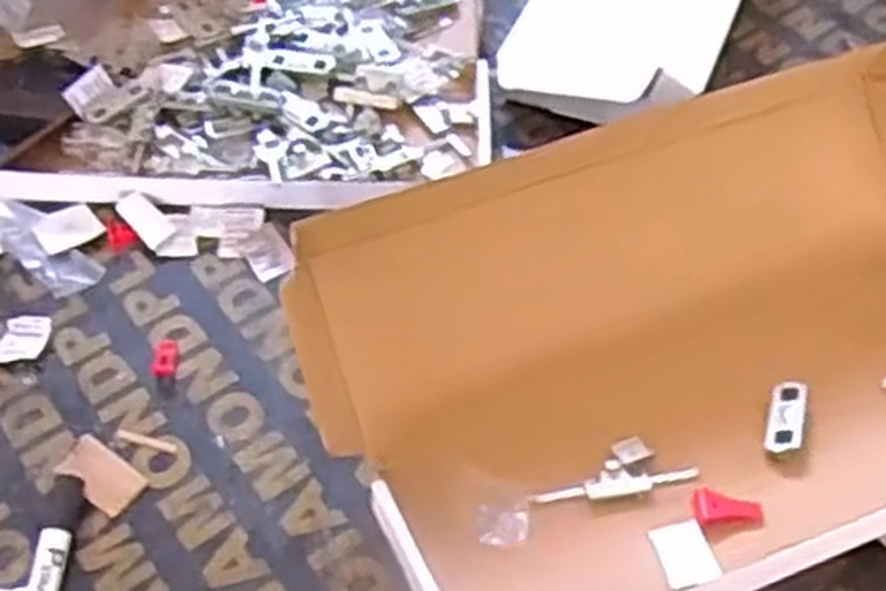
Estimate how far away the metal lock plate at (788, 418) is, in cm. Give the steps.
Endpoints: (792, 380), (782, 455)
Actual span ≈ 4.5 cm
Span in pixels = √((792 − 782)² + (455 − 380)²) = 76 px
Focal length ≈ 1070 px
Depth = focal length × actual span / span in pixels = 1070 × 4.5 / 76 = 63.4 cm
